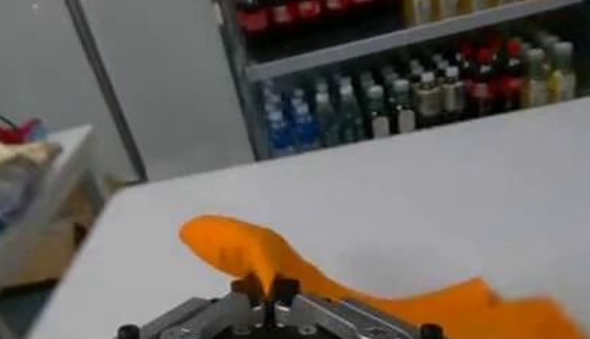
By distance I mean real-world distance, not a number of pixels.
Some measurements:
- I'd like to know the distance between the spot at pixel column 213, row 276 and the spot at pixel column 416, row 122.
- 1.05 meters
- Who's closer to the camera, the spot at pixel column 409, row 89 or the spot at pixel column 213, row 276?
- the spot at pixel column 213, row 276
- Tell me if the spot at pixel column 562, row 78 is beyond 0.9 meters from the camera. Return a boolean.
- true
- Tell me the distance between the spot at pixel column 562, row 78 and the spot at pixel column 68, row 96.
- 1.77 meters
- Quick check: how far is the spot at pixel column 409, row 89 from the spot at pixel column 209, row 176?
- 0.86 meters
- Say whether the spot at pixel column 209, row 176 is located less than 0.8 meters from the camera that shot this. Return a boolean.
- true
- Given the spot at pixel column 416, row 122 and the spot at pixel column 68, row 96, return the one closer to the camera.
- the spot at pixel column 416, row 122
